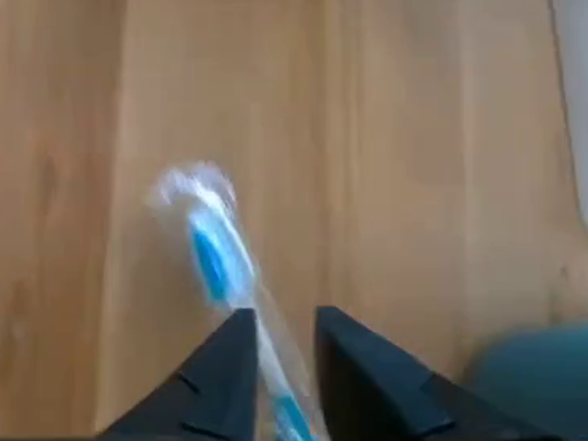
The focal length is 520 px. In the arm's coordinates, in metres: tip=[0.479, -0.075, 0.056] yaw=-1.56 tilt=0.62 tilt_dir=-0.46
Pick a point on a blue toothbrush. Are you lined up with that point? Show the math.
Blue toothbrush: at (214, 262)
Where the gripper would land if lowered straight down: (220, 326)
Gap right in the image ≈ -0.004 m
Gap up in the image ≈ 0.019 m
Image right, in the arm's axes = (cos(yaw), sin(yaw)) = (cos(-1.56), sin(-1.56)) = (0.011, -1.000)
Image up, in the arm's axes = (-sin(yaw), cos(yaw)) = (1.000, 0.011)
Move = gap right × image right + gap up × image up = -0.004 × (0.011, -1.000) + 0.019 × (1.000, 0.011) = (0.019, 0.004) m
Target = tip + move = (0.479, -0.075) + (0.019, 0.004) = (0.498, -0.071) m
Distance to move = √(0.019² + 0.004²) = 0.019 m
Lined up (within 0.02 m)? 0.019 < 0.02, so yes
